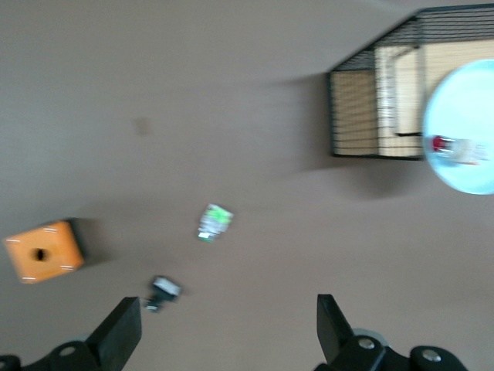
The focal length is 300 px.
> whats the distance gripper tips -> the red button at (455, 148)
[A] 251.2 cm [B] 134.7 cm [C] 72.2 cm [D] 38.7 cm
D
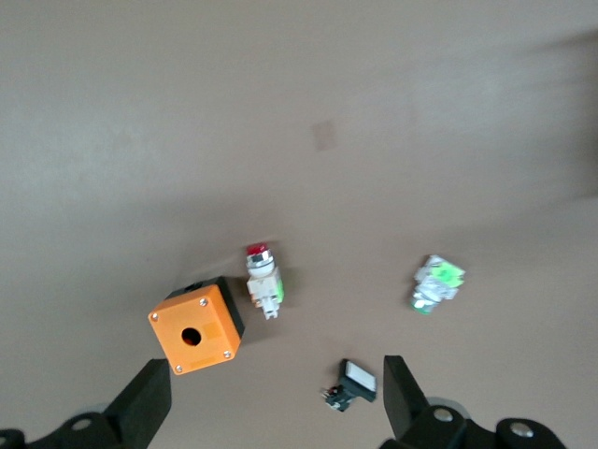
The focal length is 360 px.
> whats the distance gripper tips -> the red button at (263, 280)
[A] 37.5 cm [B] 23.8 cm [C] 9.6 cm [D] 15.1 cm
B
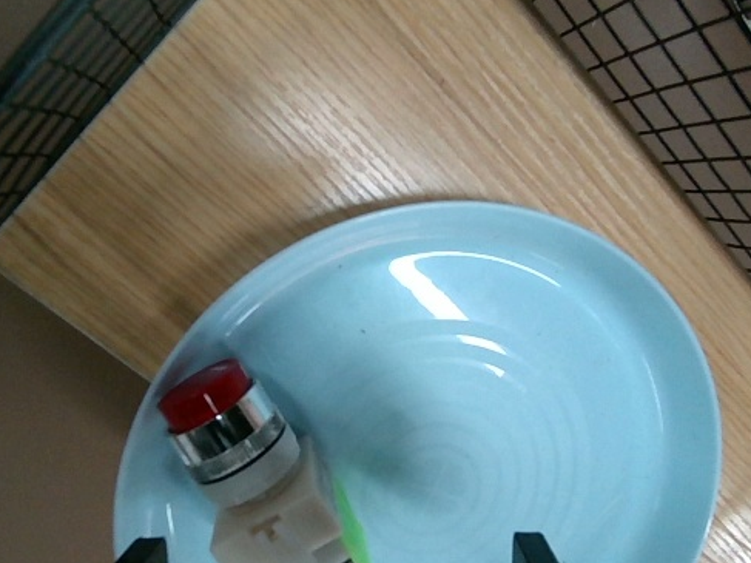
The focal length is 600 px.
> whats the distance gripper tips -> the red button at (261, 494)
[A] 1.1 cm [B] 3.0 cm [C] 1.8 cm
B
